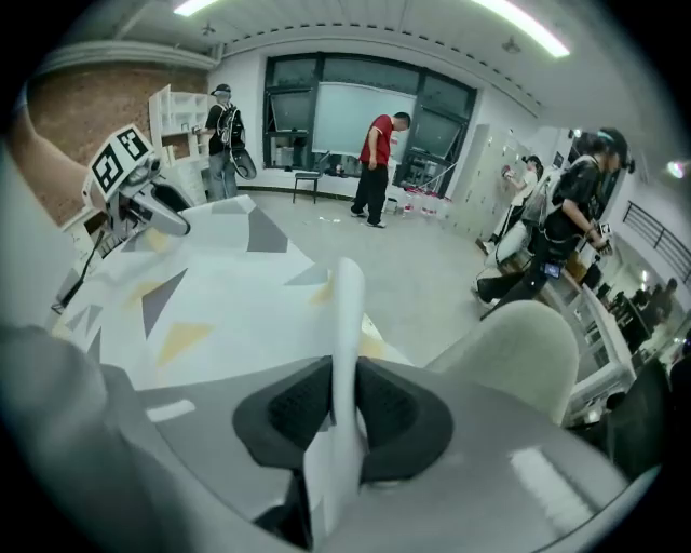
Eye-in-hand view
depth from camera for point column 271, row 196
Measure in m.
2.58
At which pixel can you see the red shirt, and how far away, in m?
column 379, row 142, 1.42 meters
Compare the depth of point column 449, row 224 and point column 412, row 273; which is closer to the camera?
point column 412, row 273
